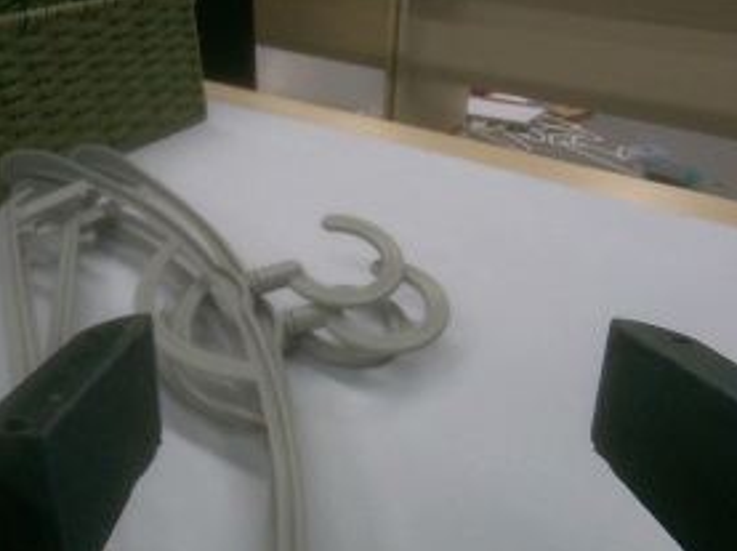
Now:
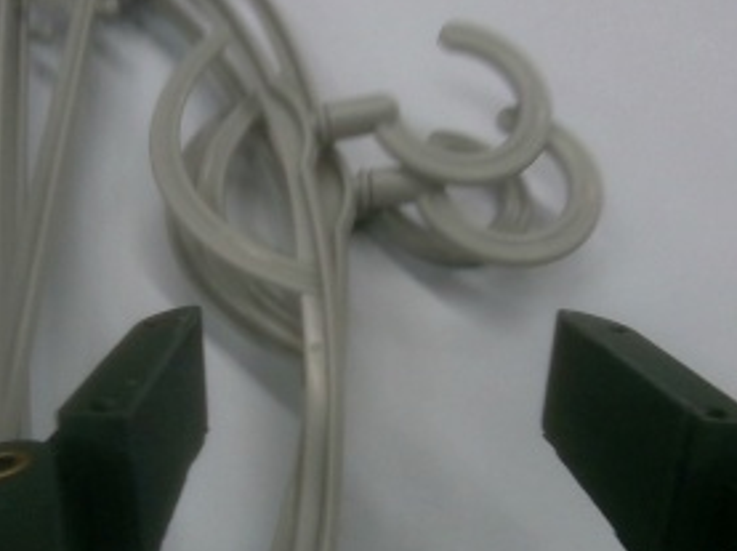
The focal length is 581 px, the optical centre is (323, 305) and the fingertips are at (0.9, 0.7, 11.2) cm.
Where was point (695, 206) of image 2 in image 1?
[519, 306]
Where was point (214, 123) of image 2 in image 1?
[174, 302]
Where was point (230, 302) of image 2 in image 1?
[203, 399]
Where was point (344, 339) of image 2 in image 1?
[291, 413]
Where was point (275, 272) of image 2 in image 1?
[234, 370]
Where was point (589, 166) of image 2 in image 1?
[436, 287]
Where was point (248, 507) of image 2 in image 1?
out of view
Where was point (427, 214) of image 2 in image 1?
[333, 330]
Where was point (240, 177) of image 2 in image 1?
[199, 336]
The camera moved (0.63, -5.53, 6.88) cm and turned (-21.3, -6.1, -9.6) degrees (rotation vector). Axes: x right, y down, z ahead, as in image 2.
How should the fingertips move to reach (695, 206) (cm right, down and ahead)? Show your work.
Same point in image 1: (519, 306)
Lens distortion: small
Corrected for the turn = (519, 306) rotated by (21.3, 6.1, 9.6) degrees = (622, 119)
Shift in y = 119 - 206 = -87 px
Pixels from centre = 119 - 305 = -186 px
Depth = (focal length * move down - pixels from centre * move ahead) / shift = (581 * (-5.53) - (-186) * 6.88) / (-87) = (-3212.93 - (-1279.68)) / (-87) = -1933.25 / (-87) = 22.2 cm
Right of the camera ≈ 14.4 cm
Down from the camera ≈ -3.8 cm
From the fingertips = (right, down, depth) - fingertips = (14.4, -3.8, 22.2) - (0.9, 0.7, 11.2) = (13.5, -4.5, 11.0) cm
Between the fingers? no
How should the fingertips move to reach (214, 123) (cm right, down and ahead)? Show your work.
Same point in image 1: (174, 302)
Lens distortion: small
Corrected for the turn = (174, 302) rotated by (21.3, 6.1, 9.6) degrees = (251, 56)
Shift in y = 56 - 123 = -67 px
Pixels from centre = 56 - 305 = -249 px
Depth = (focal length * move down - pixels from centre * move ahead) / shift = (581 * (-5.53) - (-249) * 6.88) / (-67) = (-3212.93 - (-1713.12)) / (-67) = -1499.81 / (-67) = 22.4 cm
Right of the camera = (x - centre x) * depth / focal length = (214 - 323) * 22.4 / 581 = -4.2 cm
Down from the camera = (y - centre y) * depth / focal length = (123 - 305) * 22.4 / 581 = -7.0 cm
From the fingertips = (right, down, depth) - fingertips = (-4.2, -7.0, 22.4) - (0.9, 0.7, 11.2) = (-5.1, -7.7, 11.2) cm
Between the fingers? no
